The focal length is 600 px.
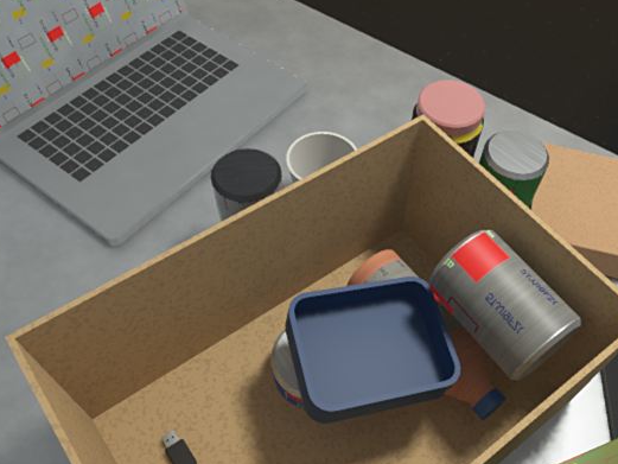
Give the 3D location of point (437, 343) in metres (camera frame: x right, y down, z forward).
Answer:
(0.112, 0.098, 0.517)

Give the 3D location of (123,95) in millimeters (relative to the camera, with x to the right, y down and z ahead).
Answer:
(-231, -170, 800)

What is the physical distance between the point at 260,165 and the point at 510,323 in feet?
0.896

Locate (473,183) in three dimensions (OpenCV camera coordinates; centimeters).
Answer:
(14.6, -4.3, 52.8)

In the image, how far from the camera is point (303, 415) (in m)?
0.558

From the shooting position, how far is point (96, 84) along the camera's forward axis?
81.2 centimetres

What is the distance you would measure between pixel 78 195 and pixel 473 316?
0.465 meters

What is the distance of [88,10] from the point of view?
788mm

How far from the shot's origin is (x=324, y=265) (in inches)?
24.77

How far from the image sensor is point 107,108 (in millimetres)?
786

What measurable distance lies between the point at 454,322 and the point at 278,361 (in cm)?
16.7

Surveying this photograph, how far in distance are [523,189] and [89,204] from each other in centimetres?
46.7

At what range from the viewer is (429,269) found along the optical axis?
65.1cm

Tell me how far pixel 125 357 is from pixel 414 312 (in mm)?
255

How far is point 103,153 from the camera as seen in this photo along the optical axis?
0.741 meters

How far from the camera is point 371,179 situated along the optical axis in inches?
22.35

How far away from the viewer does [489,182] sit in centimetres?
50.9
